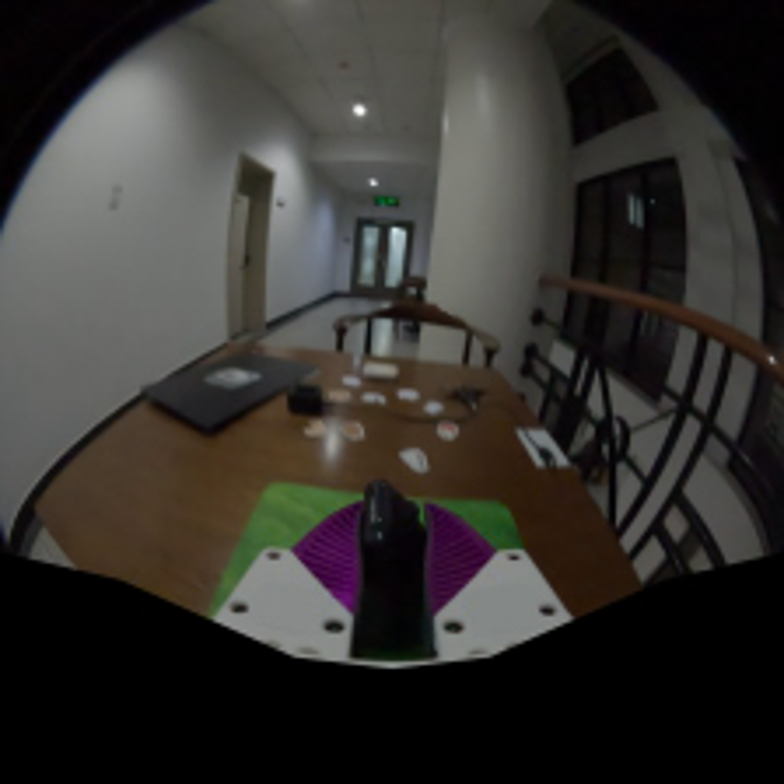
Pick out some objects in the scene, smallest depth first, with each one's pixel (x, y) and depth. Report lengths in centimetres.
- green mat: [288, 512]; 26.3 cm
- white card: [414, 456]; 38.1 cm
- black laptop: [208, 397]; 43.5 cm
- small black box: [302, 397]; 44.1 cm
- white paper sticker: [229, 376]; 51.9 cm
- white card: [432, 407]; 52.0 cm
- wooden chair: [404, 309]; 134.7 cm
- glass double door: [383, 246]; 638.5 cm

